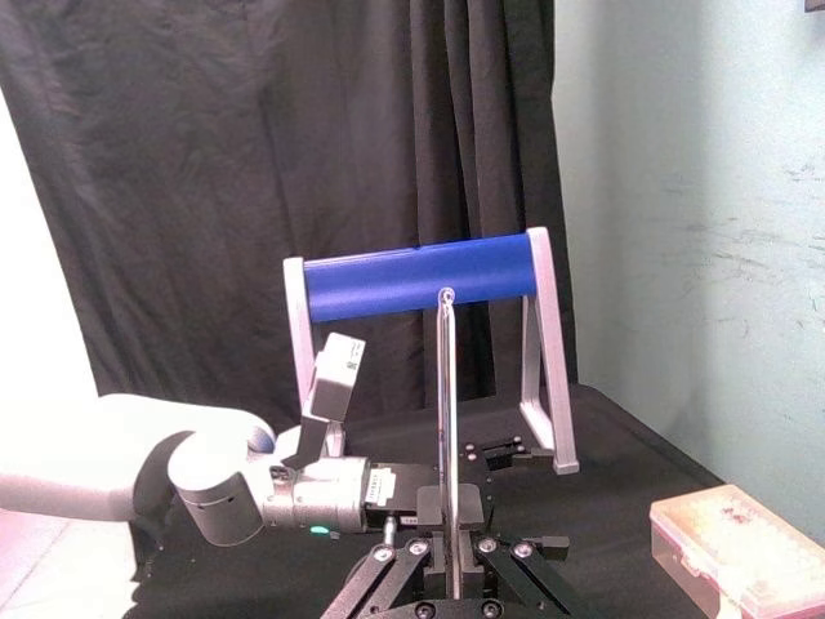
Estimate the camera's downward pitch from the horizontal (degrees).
15 deg
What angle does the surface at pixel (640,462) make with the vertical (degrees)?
90 deg
